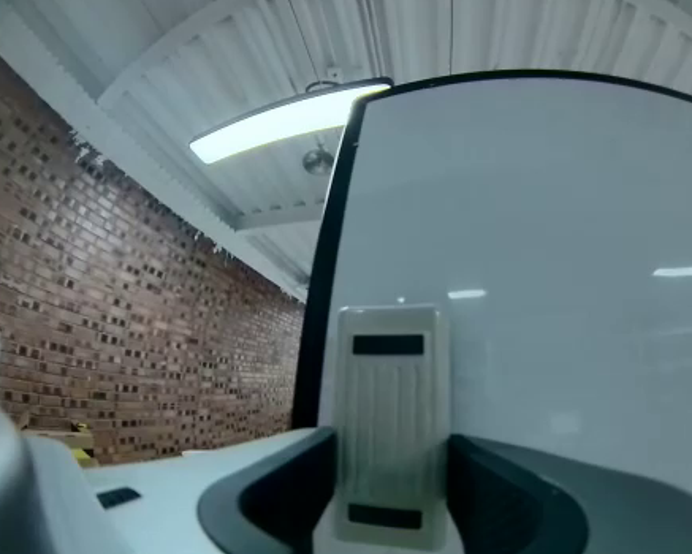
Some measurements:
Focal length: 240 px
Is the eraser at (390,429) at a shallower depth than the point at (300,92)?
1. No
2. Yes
2

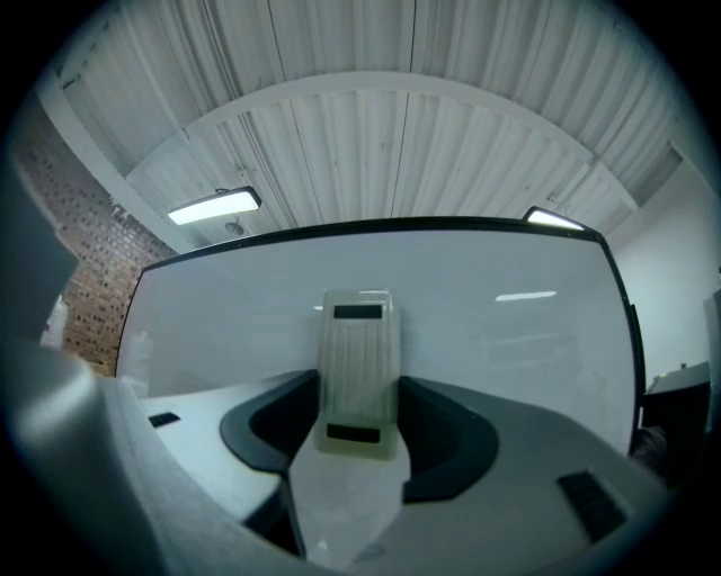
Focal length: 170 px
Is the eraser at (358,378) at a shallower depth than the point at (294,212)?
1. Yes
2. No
1

